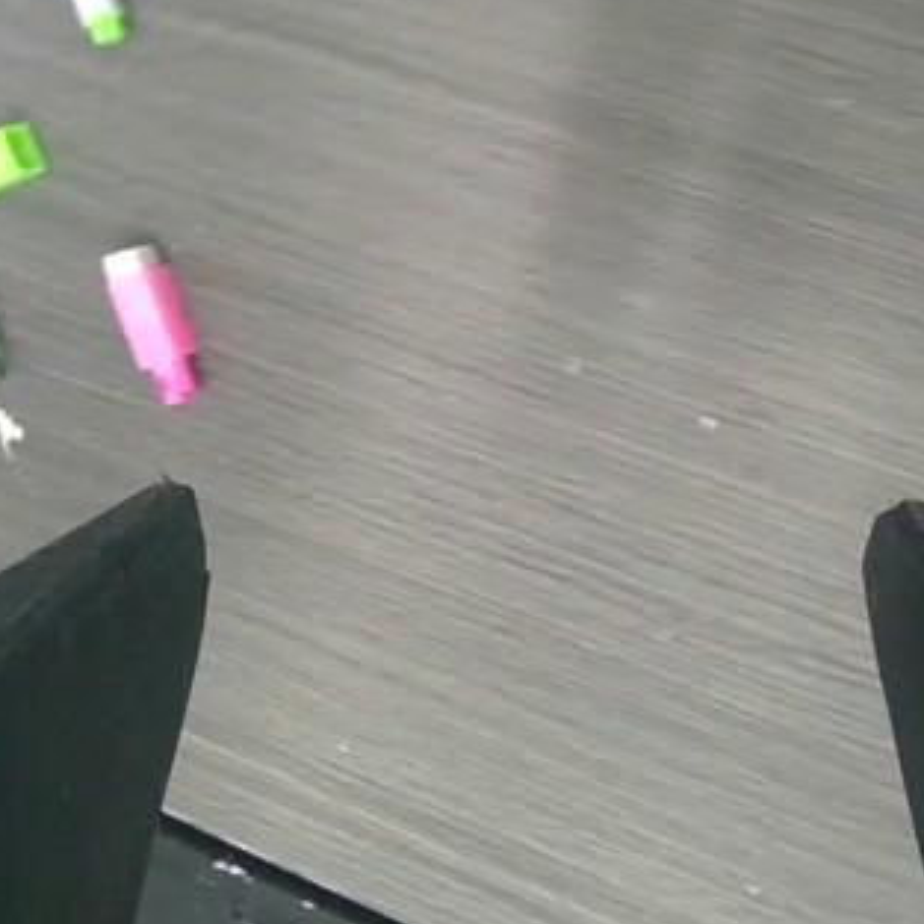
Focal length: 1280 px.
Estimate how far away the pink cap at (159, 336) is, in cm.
32.4
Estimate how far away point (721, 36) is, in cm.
27.7
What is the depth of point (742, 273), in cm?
28.9
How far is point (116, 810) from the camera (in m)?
0.121
